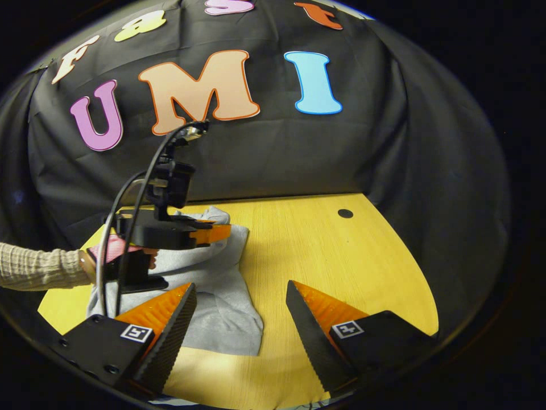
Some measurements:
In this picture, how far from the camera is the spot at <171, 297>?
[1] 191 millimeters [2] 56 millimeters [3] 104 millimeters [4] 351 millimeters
3
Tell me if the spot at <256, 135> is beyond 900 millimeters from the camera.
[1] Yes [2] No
2
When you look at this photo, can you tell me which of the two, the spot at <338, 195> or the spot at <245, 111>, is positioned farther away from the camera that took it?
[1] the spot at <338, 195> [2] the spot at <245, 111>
1
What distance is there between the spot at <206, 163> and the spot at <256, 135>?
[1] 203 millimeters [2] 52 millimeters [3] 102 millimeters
1
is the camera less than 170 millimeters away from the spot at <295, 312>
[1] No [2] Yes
2
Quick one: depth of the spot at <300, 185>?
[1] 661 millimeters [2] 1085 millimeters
1
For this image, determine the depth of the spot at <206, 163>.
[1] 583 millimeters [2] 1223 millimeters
1
